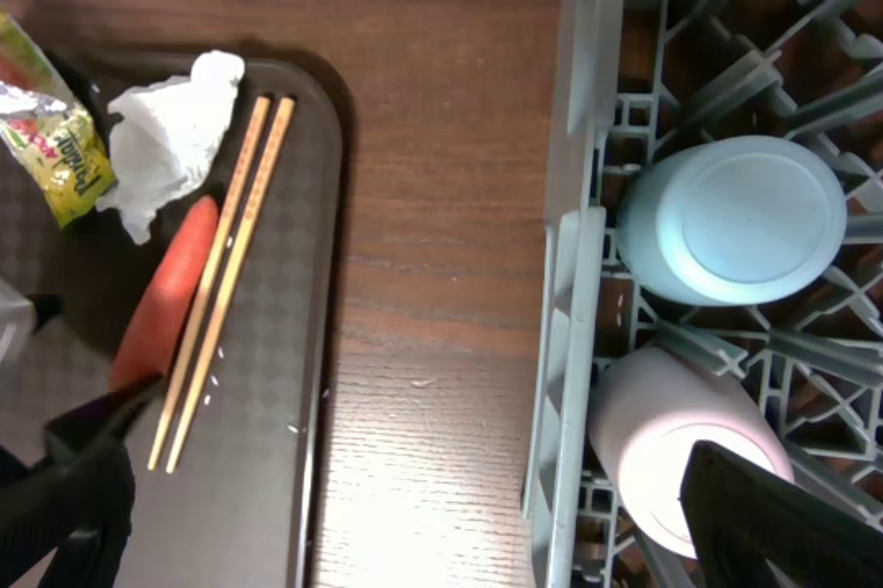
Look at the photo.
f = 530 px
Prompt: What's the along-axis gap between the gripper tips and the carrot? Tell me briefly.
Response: About 199 mm.

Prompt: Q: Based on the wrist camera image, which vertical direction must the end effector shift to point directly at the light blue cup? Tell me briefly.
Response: It's up.

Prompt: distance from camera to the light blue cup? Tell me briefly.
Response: Somewhere near 175 mm.

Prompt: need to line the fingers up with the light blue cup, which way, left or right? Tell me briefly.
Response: Right!

